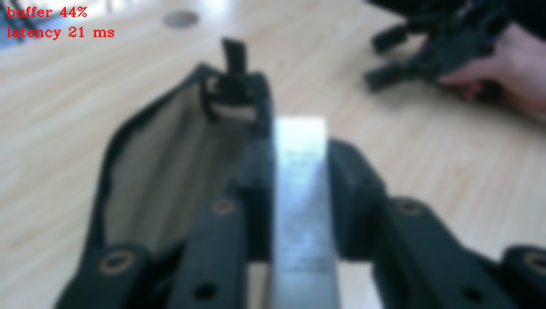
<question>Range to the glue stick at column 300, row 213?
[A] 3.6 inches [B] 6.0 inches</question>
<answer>A</answer>
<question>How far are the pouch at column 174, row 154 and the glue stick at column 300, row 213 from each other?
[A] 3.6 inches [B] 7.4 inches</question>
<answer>B</answer>
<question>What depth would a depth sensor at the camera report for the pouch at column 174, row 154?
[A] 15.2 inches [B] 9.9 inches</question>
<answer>B</answer>
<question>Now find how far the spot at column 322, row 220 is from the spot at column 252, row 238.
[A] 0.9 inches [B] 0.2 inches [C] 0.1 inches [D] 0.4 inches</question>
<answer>A</answer>
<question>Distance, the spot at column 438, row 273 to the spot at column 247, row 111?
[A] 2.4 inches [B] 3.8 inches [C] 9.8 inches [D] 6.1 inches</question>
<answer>C</answer>
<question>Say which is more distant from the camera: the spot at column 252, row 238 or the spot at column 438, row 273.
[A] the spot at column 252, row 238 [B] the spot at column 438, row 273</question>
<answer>A</answer>
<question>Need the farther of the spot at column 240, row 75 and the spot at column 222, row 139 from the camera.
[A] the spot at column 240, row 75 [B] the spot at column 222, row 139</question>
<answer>B</answer>
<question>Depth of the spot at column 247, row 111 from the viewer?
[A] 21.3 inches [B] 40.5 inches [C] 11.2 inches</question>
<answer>C</answer>
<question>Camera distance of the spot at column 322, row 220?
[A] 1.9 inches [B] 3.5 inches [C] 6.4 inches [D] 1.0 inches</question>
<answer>B</answer>
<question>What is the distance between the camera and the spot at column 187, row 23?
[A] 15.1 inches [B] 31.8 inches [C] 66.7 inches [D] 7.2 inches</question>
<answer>A</answer>
